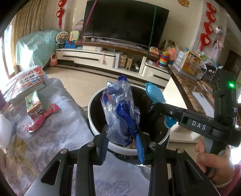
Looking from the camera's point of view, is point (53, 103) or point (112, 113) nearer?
point (112, 113)

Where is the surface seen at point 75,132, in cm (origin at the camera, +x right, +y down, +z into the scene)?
(-9.4, 5.7, 16.3)

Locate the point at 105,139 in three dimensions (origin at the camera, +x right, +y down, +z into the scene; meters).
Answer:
(-0.018, 0.037, 0.093)

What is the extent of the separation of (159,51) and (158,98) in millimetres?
1210

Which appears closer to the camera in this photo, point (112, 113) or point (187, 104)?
point (112, 113)

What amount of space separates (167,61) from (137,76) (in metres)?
0.476

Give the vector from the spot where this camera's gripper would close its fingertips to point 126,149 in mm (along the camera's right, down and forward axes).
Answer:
(7, 40, 10)

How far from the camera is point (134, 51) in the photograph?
3.419 ft

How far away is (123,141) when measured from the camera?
106 mm

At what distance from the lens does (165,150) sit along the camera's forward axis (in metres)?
0.073

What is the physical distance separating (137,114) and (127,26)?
1335mm

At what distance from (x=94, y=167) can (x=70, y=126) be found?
0.313 feet

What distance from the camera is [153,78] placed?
119.7cm

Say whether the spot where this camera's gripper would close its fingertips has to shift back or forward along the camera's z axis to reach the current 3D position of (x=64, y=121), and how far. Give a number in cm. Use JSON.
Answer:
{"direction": "forward", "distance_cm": 4.1}

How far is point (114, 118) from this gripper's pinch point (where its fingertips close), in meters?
0.032

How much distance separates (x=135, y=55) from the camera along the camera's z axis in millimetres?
1258

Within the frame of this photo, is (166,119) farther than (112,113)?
Yes

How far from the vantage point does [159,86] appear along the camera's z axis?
49.14 inches

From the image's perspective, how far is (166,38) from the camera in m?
1.039

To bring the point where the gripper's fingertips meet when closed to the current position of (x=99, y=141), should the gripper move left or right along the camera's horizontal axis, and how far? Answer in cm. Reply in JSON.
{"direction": "left", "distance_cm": 2.3}

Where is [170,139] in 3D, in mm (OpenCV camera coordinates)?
(390, 281, 634)

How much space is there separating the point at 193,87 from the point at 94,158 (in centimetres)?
78.8

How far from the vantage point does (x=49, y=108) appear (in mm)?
180

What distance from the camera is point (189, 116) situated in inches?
3.79

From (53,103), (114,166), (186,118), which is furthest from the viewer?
(53,103)

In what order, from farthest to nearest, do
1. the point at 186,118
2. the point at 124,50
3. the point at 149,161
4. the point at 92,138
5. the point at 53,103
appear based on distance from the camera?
the point at 124,50, the point at 53,103, the point at 92,138, the point at 186,118, the point at 149,161

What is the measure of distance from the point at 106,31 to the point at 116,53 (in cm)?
40.2
